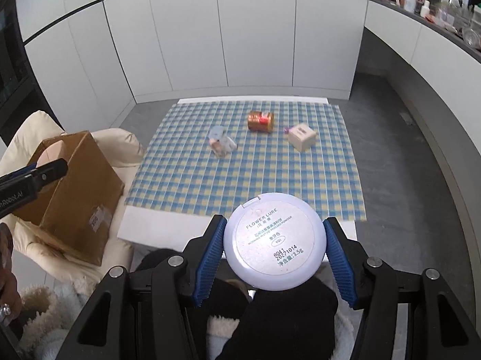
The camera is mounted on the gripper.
required jaw opening for the cream cube box (inches):
3.1
the round white powder compact at (x=274, y=241)–the red-and-gold can at (x=261, y=121) distance (inches):
19.0
estimated depth of the cream cube box (inches):
20.5
